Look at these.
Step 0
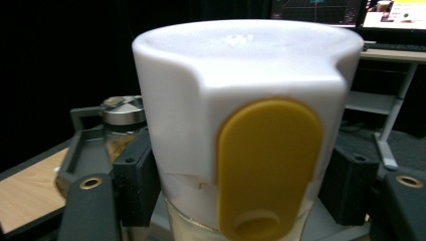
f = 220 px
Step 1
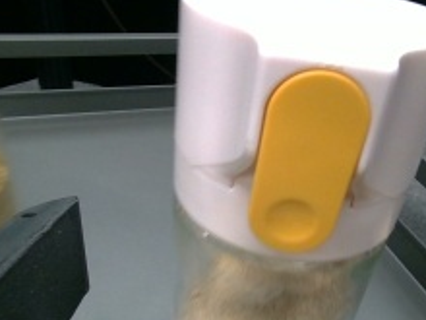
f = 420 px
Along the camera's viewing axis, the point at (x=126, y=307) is 0.2 meters out.
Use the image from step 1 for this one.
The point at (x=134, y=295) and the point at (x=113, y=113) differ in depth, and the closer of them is the point at (x=134, y=295).
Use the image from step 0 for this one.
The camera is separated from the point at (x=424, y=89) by 1.8 meters.
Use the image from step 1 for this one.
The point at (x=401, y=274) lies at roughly 0.3 meters from the camera.
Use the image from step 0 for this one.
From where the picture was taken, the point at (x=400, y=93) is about 1.7 meters away.
